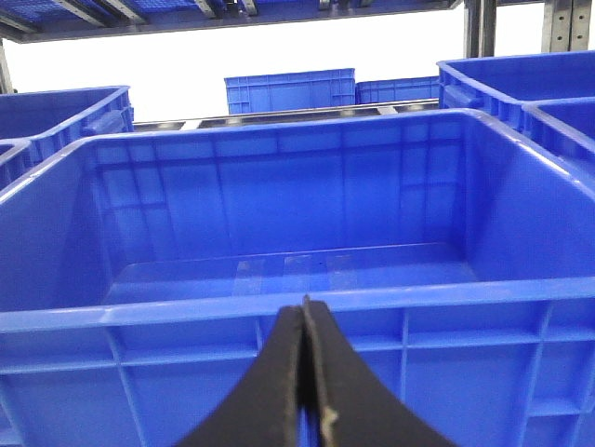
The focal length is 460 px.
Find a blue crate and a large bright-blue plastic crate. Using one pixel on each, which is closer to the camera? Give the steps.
Blue crate: pixel (329, 88), depth ≈ 151.8 cm
Large bright-blue plastic crate: pixel (155, 250), depth ≈ 55.0 cm
Compare the depths: 55.0 < 151.8
Closer to the camera: large bright-blue plastic crate
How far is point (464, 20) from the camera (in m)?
1.92
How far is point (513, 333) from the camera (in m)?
0.22
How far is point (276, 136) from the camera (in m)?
0.49
